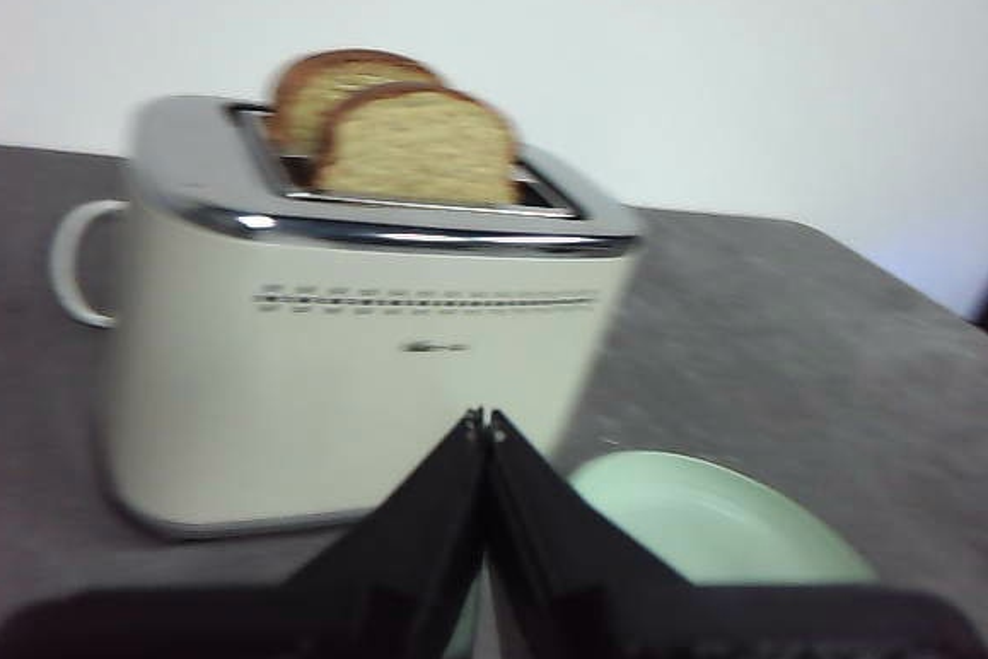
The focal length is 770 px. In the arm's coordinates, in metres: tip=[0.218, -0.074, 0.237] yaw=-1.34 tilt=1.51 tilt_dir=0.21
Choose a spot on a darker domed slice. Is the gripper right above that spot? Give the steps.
Darker domed slice: at (328, 75)
Where the gripper would land: below the image
Error right in the image ≈ -0.078 m
Error up in the image ≈ 0.283 m
Image right, in the arm's axes = (cos(yaw), sin(yaw)) = (cos(-1.34), sin(-1.34)) = (0.229, -0.973)
Image up, in the arm's axes = (-sin(yaw), cos(yaw)) = (0.973, 0.229)
Move = error right · image right + error up · image up = -0.078 · (0.229, -0.973) + 0.283 · (0.973, 0.229) = (0.257, 0.141) m
Target = tip + move = (0.218, -0.074) + (0.257, 0.141) = (0.475, 0.067) m
Distance to move = √(0.257² + 0.141²) = 0.293 m
Lined up (within 0.02 m)? 0.293 ≥ 0.02, so no
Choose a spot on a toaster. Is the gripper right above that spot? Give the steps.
Toaster: at (354, 364)
Where the gripper would land: below the image
Error right in the image ≈ -0.030 m
Error up in the image ≈ 0.186 m
Image right, in the arm's axes = (cos(yaw), sin(yaw)) = (cos(-1.34), sin(-1.34)) = (0.229, -0.973)
Image up, in the arm's axes = (-sin(yaw), cos(yaw)) = (0.973, 0.229)
Move = error right · image right + error up · image up = -0.030 · (0.229, -0.973) + 0.186 · (0.973, 0.229) = (0.174, 0.072) m
Target = tip + move = (0.218, -0.074) + (0.174, 0.072) = (0.392, -0.002) m
Distance to move = √(0.174² + 0.072²) = 0.188 m
Lined up (within 0.02 m)? 0.188 ≥ 0.02, so no
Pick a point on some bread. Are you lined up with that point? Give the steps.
Bread: at (418, 151)
Where the gripper would land: below the image
Error right in the image ≈ -0.025 m
Error up in the image ≈ 0.242 m
Image right, in the arm's axes = (cos(yaw), sin(yaw)) = (cos(-1.34), sin(-1.34)) = (0.229, -0.973)
Image up, in the arm's axes = (-sin(yaw), cos(yaw)) = (0.973, 0.229)
Move = error right · image right + error up · image up = -0.025 · (0.229, -0.973) + 0.242 · (0.973, 0.229) = (0.230, 0.080) m
Target = tip + move = (0.218, -0.074) + (0.230, 0.080) = (0.448, 0.006) m
Distance to move = √(0.230² + 0.080²) = 0.244 m
Lined up (within 0.02 m)? 0.244 ≥ 0.02, so no
